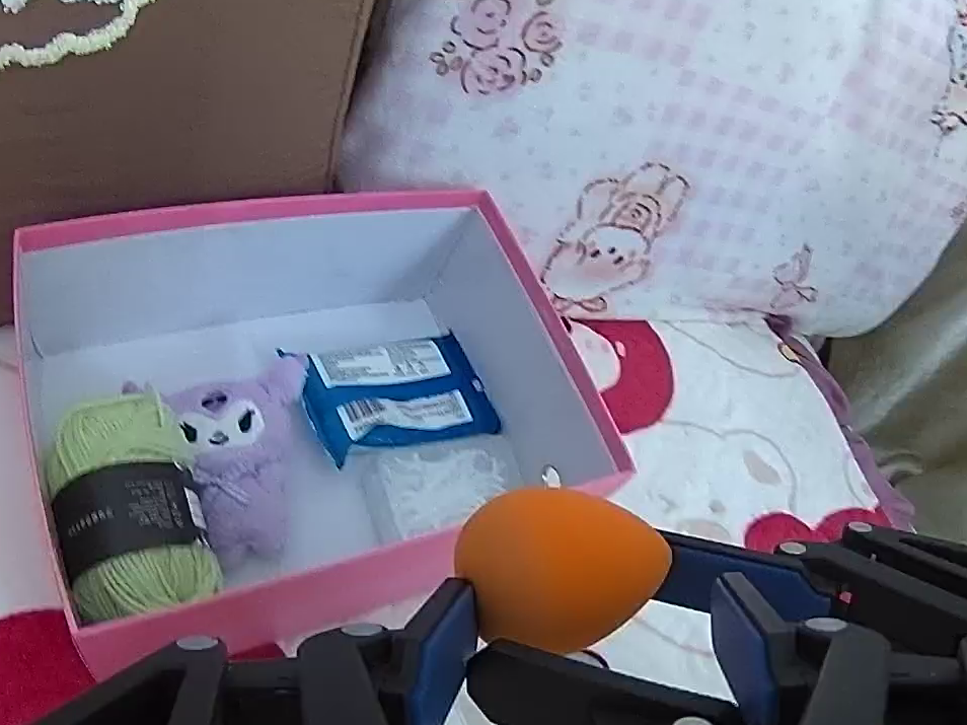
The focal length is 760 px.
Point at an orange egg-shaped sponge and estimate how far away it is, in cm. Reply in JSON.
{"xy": [558, 568], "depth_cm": 15.2}
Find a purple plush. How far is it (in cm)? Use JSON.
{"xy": [236, 426], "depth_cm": 36.9}
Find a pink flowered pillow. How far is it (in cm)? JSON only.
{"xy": [715, 100], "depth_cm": 49.6}
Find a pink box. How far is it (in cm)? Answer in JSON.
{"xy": [168, 297], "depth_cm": 38.8}
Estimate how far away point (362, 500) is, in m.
0.419
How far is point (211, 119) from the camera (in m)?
0.336
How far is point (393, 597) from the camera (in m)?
0.389
